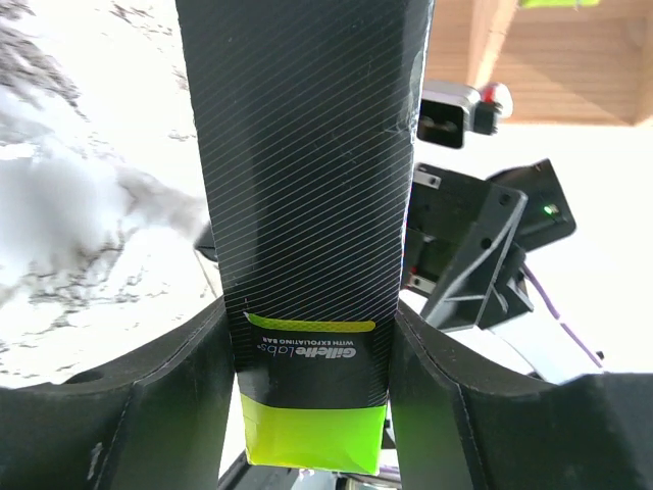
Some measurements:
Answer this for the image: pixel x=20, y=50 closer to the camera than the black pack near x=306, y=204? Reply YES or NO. NO
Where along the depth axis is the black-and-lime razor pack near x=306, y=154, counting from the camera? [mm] Depth: 92 mm.
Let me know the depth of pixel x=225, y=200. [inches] 3.9 in or so.
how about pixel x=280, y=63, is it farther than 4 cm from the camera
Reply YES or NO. YES
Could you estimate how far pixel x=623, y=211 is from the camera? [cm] Somewhere near 85.5 cm.
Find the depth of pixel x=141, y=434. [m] About 0.068 m.
